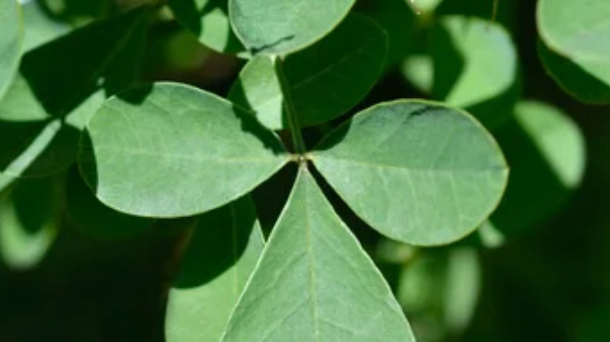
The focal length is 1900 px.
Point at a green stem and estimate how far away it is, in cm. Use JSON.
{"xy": [290, 110], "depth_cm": 18.3}
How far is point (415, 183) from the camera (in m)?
0.18
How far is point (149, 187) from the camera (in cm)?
17.8
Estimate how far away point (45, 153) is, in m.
0.19
